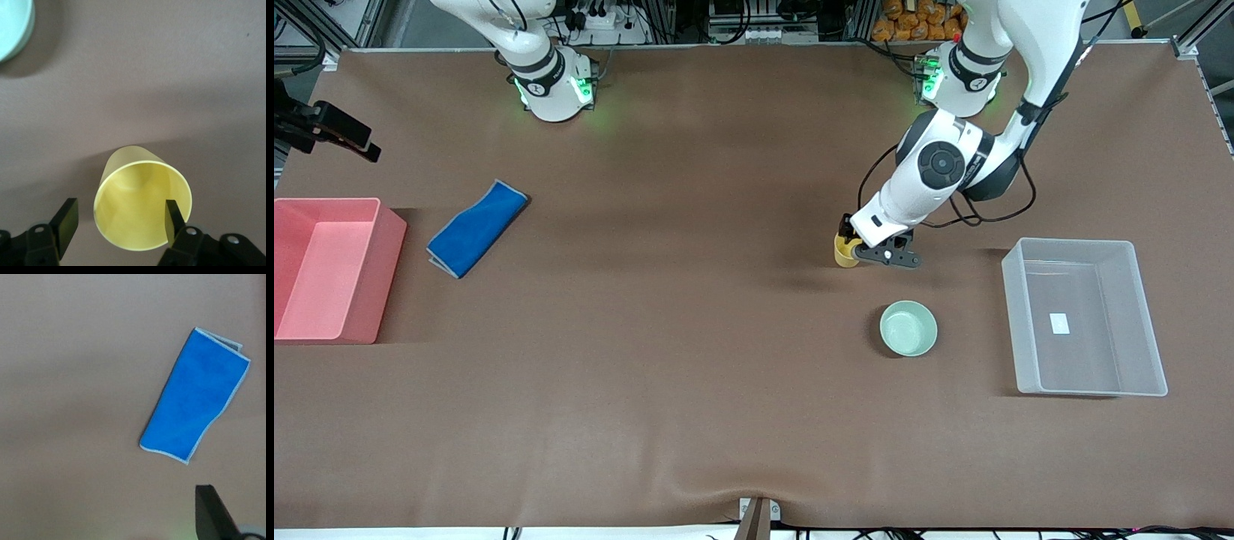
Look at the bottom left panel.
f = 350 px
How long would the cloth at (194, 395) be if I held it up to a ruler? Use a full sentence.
At full length, the cloth at (194, 395) measures close to 0.246 metres.
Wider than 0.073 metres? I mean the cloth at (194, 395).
Yes
